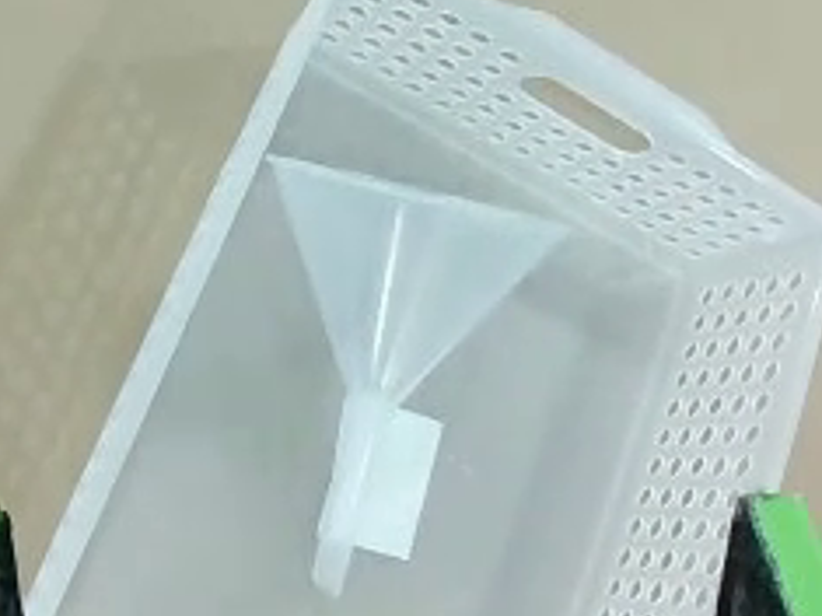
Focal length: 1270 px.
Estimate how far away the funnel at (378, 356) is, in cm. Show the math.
Physical span ~ 14.2 cm
Edges: (324, 589), (417, 190)
Span in pixels = sqrt((417 - 324)**2 + (589 - 190)**2) = 410 px
Distance from the camera = focal length * physical span / span in pixels = 1270 * 14.2 / 410 = 44.0 cm
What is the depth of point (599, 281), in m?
0.48
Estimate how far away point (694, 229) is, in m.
0.47
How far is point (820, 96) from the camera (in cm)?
54.7
